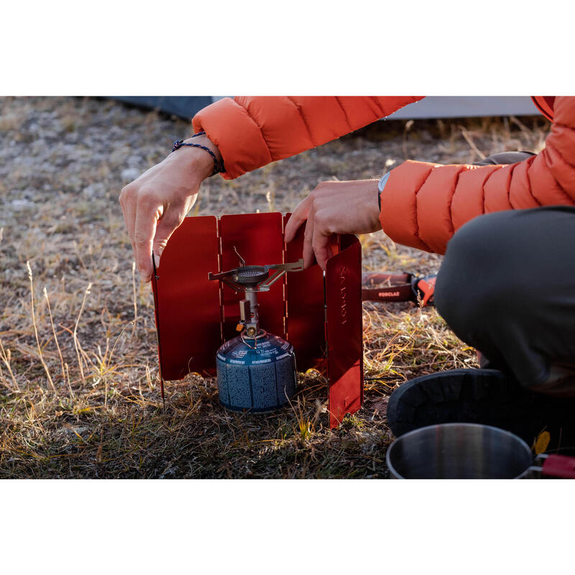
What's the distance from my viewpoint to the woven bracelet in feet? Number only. 5
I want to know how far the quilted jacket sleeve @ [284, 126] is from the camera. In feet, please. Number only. 4
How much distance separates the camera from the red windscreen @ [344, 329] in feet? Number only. 4
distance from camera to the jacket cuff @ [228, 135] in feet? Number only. 4
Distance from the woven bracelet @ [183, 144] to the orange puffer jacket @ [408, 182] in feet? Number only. 1
